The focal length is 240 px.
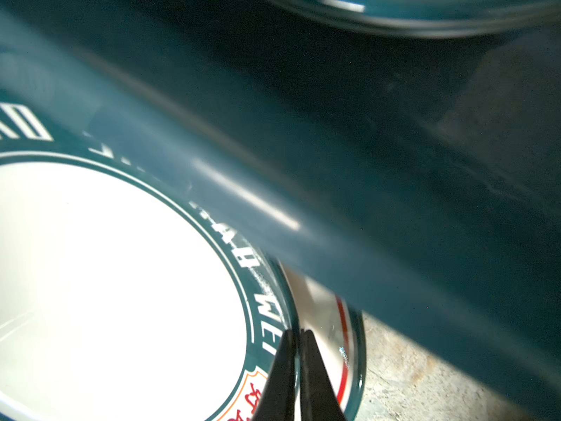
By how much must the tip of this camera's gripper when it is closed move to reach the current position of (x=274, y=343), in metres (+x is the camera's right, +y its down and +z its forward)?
(-0.008, 0.007, 0.013)

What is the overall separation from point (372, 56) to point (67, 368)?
0.666ft

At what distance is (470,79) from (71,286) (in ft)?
0.596

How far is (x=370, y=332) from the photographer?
4.35 inches

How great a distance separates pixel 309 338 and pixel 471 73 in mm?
98

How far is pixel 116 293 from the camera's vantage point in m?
0.116

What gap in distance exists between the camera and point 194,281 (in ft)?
0.347

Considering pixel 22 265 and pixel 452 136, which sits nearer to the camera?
pixel 452 136

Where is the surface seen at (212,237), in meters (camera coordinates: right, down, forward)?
(-0.027, 0.010, 0.096)

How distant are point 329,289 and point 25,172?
0.408 ft

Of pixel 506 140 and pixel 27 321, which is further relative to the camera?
pixel 27 321

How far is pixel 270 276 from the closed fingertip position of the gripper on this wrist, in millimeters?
26

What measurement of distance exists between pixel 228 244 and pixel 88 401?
131 millimetres

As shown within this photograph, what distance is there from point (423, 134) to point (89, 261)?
0.146 metres

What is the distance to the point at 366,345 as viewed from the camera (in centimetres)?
11.3

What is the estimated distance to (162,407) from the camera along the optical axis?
134 millimetres

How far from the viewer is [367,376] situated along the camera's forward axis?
11.8 cm

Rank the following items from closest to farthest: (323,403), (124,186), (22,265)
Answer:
(323,403) < (124,186) < (22,265)

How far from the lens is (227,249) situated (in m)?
0.097

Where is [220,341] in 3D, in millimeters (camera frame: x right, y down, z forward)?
(-28, 58, 114)

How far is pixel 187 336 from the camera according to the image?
0.385ft

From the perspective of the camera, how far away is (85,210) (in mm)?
103

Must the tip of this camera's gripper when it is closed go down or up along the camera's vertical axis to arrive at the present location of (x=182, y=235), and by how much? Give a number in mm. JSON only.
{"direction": "up", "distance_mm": 40}

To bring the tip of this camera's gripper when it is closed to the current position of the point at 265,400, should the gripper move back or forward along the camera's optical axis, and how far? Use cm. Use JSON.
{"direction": "back", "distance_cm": 3.4}

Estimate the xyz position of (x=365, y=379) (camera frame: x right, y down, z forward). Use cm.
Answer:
(4.3, 8.0, 11.9)

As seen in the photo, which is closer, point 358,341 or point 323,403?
point 323,403

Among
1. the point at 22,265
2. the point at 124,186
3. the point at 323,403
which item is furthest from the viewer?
the point at 22,265
